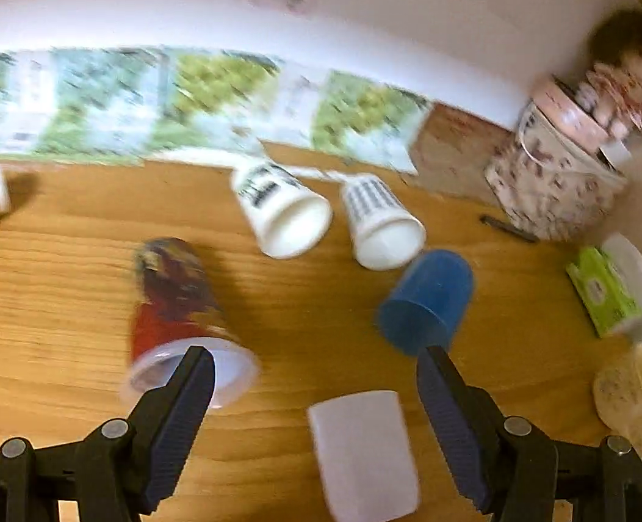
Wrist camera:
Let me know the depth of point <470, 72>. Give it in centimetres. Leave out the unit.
44.6

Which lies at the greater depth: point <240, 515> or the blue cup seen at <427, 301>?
blue cup seen at <427, 301>

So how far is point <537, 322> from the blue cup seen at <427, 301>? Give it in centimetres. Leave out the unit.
22.7

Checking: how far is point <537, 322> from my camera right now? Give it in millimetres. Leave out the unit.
414

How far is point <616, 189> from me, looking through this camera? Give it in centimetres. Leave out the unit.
45.2

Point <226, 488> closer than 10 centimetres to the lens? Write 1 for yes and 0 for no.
0

